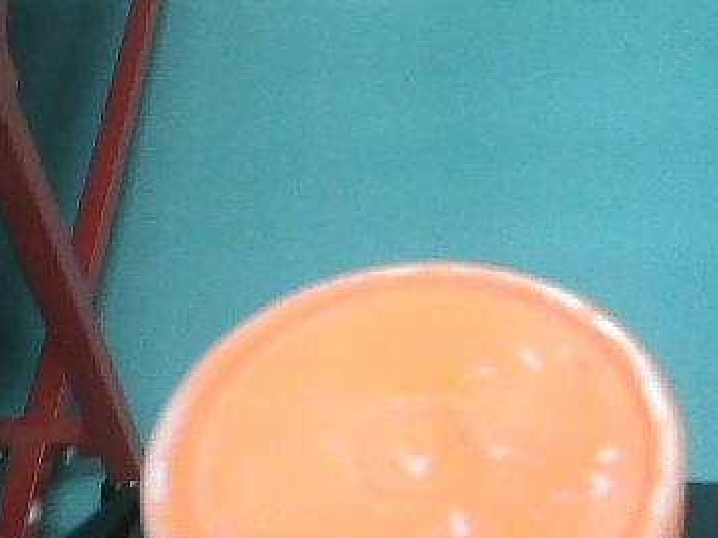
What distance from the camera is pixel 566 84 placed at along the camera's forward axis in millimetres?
1872

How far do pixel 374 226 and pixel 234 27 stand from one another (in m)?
0.678

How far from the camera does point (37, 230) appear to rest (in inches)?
38.38

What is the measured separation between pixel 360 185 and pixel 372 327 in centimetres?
160.6

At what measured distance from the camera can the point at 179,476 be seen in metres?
0.103

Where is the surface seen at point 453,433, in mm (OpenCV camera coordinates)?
(10, 17, 102)

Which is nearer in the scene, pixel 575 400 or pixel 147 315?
pixel 575 400

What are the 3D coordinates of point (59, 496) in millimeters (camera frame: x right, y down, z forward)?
(-387, 295, 1339)

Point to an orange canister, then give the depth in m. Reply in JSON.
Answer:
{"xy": [408, 472], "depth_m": 0.099}

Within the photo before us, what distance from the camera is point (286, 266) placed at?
5.219ft

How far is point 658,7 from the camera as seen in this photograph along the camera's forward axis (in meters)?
2.034

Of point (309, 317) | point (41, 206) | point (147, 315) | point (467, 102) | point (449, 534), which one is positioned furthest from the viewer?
point (467, 102)

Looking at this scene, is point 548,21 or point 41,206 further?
point 548,21

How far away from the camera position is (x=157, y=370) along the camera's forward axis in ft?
4.814

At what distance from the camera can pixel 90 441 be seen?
1.338 metres

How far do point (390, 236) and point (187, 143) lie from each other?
0.448 m

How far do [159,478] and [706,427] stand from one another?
132.9cm

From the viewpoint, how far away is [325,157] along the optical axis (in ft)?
5.808
